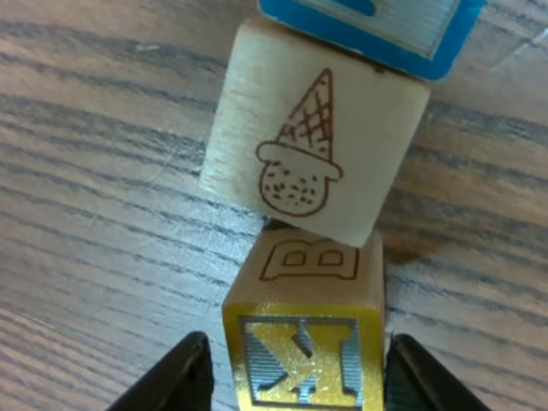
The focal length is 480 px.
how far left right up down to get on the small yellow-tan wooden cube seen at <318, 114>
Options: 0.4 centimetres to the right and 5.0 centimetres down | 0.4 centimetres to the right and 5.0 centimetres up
0.4 centimetres to the right and 5.0 centimetres up
